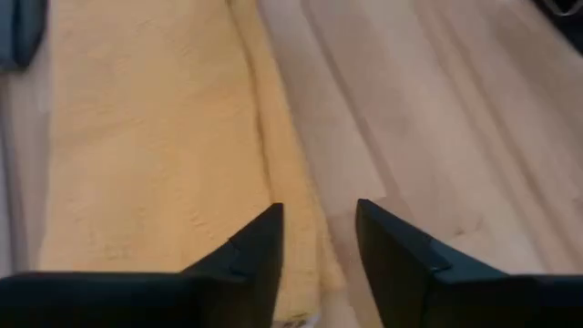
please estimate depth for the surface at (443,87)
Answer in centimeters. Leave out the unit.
18.6
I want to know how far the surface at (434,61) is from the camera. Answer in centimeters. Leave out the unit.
19.3
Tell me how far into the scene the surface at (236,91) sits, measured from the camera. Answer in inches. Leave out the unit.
8.6
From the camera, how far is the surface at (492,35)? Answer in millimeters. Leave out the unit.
189
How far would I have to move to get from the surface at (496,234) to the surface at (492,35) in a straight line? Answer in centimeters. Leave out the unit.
12.7
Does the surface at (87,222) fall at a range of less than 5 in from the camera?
no
